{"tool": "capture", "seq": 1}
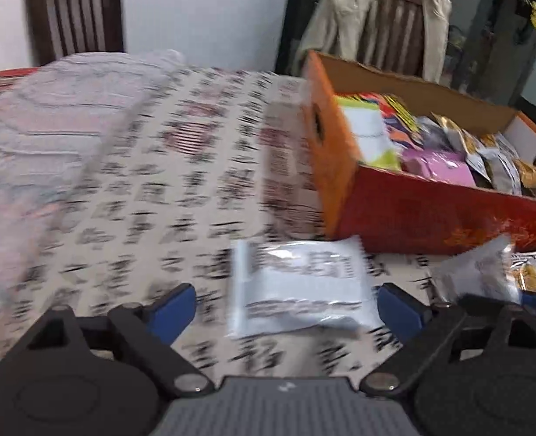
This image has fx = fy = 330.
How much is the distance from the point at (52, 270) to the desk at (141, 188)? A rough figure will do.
Estimated: 0.09 m.
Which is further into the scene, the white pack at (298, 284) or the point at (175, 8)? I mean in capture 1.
The farther one is the point at (175, 8).
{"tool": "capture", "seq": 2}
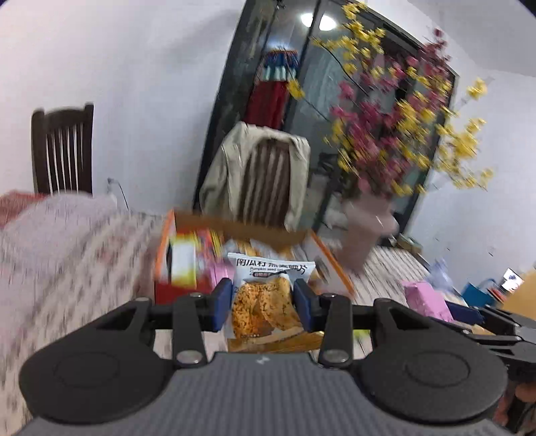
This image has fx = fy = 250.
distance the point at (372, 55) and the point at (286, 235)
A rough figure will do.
Around 0.50 m.
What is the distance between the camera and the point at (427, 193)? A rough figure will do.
The camera is 2.38 m from the point at (427, 193).
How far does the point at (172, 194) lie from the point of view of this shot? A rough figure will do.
Roughly 1.81 m.
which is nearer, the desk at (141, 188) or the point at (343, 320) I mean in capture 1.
The closer one is the point at (343, 320).
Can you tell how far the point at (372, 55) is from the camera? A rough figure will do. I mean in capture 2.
The point at (372, 55) sits about 0.47 m away.
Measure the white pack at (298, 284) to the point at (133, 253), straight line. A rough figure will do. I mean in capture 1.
I get 0.10 m.
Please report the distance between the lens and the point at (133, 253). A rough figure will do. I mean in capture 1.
About 0.19 m.
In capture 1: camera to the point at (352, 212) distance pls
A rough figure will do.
It's roughly 0.19 m from the lens.
